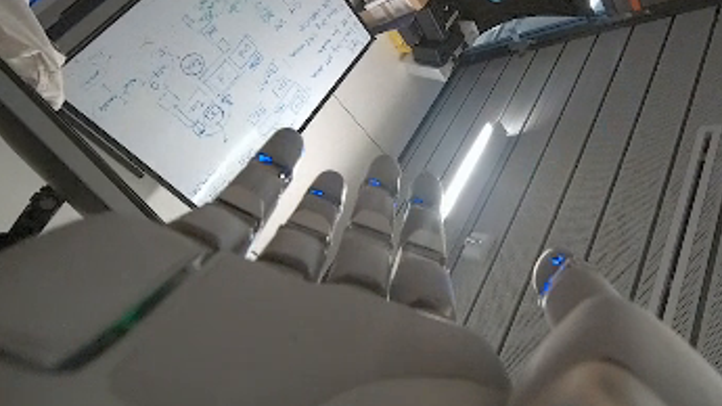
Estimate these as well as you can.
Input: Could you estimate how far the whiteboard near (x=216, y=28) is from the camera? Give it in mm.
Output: 1947
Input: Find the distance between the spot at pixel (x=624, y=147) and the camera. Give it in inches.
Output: 65.3
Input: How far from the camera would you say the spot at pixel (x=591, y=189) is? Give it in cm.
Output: 166.2
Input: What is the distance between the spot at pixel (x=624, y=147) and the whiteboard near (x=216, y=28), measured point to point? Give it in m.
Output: 1.677
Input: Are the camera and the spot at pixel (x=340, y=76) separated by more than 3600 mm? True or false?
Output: False
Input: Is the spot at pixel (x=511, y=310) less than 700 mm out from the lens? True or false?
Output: False
